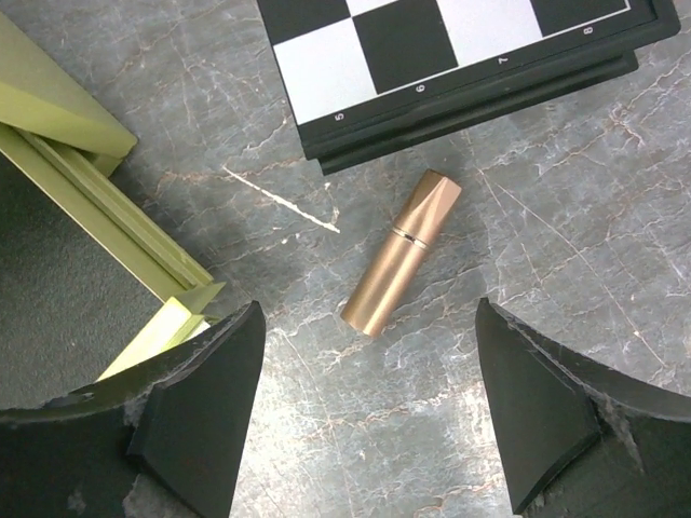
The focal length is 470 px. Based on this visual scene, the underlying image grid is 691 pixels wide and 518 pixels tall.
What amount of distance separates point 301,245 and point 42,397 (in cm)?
15.0

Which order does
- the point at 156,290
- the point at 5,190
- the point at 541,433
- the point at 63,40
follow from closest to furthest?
the point at 541,433, the point at 156,290, the point at 5,190, the point at 63,40

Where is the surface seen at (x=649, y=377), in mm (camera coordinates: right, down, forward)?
(143, 56, 209)

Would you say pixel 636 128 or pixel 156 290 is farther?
pixel 636 128

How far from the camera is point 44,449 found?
5.3 centimetres

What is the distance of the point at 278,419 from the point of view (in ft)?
0.770

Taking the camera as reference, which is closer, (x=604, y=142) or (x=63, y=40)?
(x=604, y=142)

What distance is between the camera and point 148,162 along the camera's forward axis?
24.7 centimetres

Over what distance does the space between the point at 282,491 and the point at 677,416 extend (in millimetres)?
214

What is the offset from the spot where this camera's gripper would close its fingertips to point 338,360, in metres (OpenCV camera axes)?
(-0.011, 0.033, 0.081)

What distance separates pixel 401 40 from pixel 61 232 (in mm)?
183

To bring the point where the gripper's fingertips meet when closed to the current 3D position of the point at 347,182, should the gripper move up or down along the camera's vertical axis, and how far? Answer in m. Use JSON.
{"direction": "up", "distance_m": 0.055}

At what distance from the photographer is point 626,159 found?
0.696ft

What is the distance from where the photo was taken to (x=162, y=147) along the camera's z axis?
246 mm

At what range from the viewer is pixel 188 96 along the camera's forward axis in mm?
244

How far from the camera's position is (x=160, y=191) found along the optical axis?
0.246 metres

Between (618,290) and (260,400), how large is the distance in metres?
0.181

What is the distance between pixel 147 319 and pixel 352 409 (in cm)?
10.8

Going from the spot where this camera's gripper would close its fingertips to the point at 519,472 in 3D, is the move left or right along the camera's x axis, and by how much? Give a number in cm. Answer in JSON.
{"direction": "right", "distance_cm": 3.2}

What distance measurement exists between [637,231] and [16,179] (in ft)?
0.977

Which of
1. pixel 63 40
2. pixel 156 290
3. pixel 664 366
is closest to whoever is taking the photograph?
pixel 156 290

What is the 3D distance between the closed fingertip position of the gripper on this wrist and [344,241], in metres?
0.086

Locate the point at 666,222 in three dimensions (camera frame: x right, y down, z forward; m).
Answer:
(0.151, -0.017, 0.209)

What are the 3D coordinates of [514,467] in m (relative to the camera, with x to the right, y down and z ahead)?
(0.040, 0.050, 0.108)

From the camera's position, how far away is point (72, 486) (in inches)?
2.33

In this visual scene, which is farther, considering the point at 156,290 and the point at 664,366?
the point at 664,366

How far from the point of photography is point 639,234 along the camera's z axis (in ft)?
0.691
